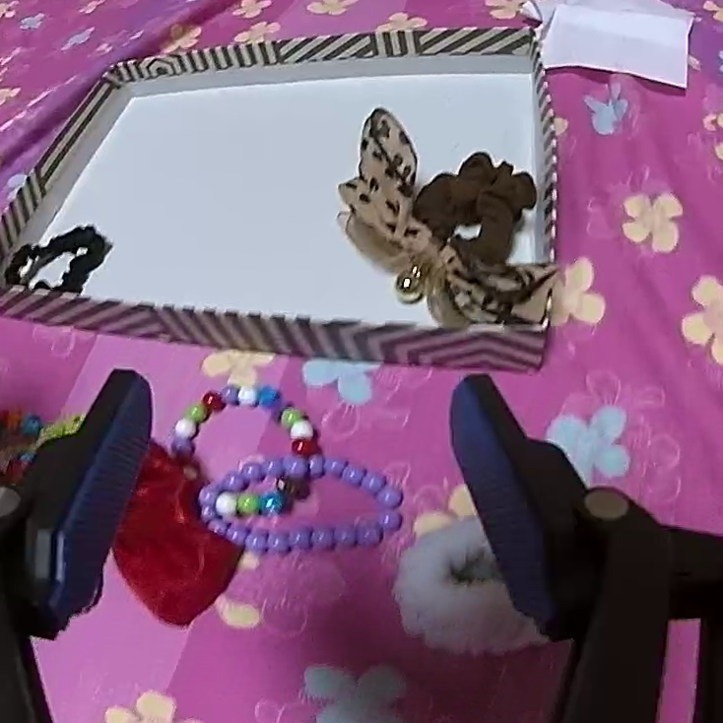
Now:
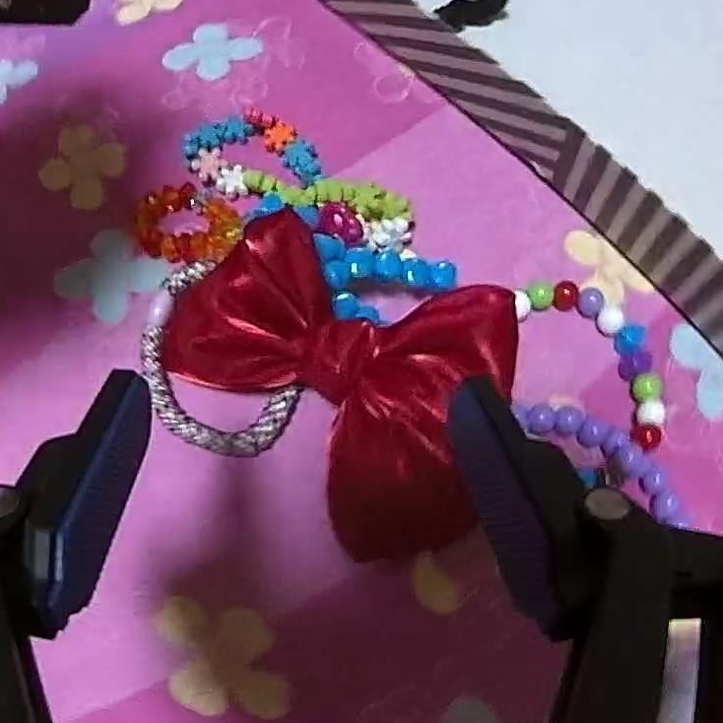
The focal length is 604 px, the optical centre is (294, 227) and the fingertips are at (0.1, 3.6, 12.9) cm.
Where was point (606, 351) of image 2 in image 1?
[260, 414]
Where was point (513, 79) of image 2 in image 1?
[117, 301]
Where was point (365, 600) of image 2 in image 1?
[206, 644]
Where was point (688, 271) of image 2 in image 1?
[287, 332]
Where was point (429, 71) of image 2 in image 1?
[78, 320]
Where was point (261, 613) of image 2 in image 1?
[156, 689]
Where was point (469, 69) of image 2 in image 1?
[94, 307]
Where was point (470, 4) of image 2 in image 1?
[84, 257]
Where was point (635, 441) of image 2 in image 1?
[298, 455]
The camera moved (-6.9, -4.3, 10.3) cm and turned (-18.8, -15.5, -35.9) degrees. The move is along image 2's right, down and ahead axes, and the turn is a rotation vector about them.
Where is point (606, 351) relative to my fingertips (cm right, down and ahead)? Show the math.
Match in image 1: (260, 414)
Lens distortion: too large to triangulate
Estimated depth ≈ 17.8 cm
Right of the camera ≈ 10.3 cm
Down from the camera ≈ 4.1 cm
Offset = (right, down, depth) − fingertips = (10.3, 4.1, 17.8) − (0.1, 3.6, 12.9) = (10.2, 0.5, 4.9) cm
Is that point where the fingertips would close? no
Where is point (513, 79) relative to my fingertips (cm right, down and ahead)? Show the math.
Match in image 1: (117, 301)
Lens distortion: too large to triangulate
Estimated depth ≈ 19.1 cm
Right of the camera ≈ 7.4 cm
Down from the camera ≈ -5.0 cm
Offset = (right, down, depth) − fingertips = (7.4, -5.0, 19.1) − (0.1, 3.6, 12.9) = (7.3, -8.6, 6.2) cm
Is that point where the fingertips would close? no
